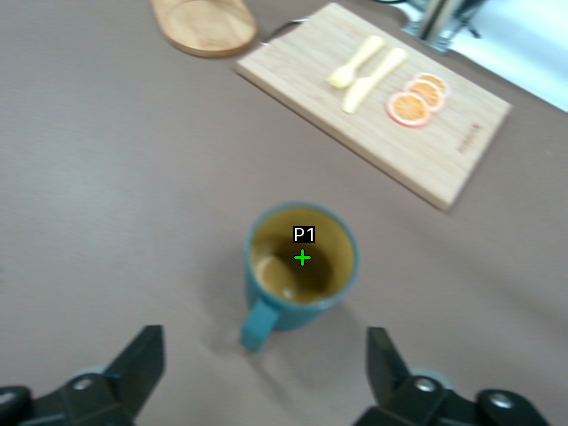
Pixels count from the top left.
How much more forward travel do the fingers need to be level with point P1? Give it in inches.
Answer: ~7.0 inches.
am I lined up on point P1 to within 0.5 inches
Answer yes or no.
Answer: No.
